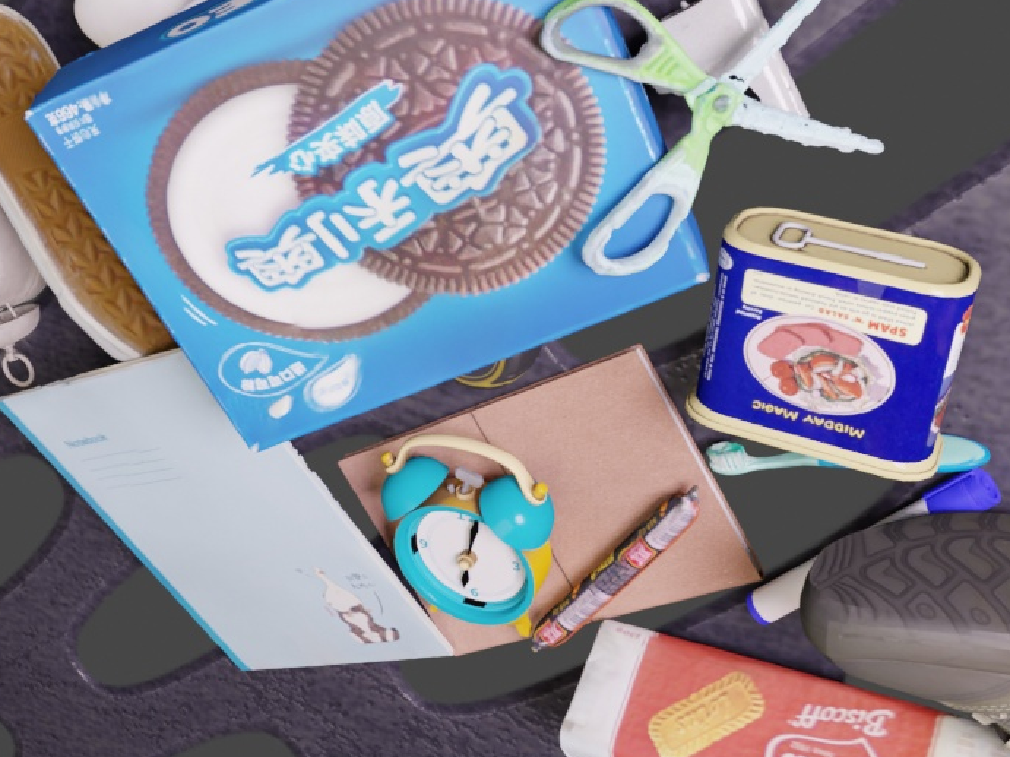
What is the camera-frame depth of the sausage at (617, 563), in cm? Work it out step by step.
Opposite edges: (532, 651), (697, 494)
Real span across the view ~ 12.2 cm
Span in the image = sqrt((697 - 532)**2 + (651 - 494)**2) = 228 px
Focal length ~ 1340 px
Depth = focal length * real span / span in the image = 1340 * 12.2 / 228 = 71.7 cm
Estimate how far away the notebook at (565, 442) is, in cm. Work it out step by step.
Opposite edges: (422, 606), (721, 490)
Real span across the view ~ 17.7 cm
Span in the image = sqrt((721 - 422)**2 + (606 - 490)**2) = 321 px
Depth = focal length * real span / span in the image = 1340 * 17.7 / 321 = 73.9 cm
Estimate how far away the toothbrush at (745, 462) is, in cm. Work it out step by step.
Opposite edges: (707, 457), (989, 454)
Real span across the view ~ 13.5 cm
Span in the image = sqrt((989 - 707)**2 + (457 - 454)**2) = 282 px
Depth = focal length * real span / span in the image = 1340 * 13.5 / 282 = 64.1 cm
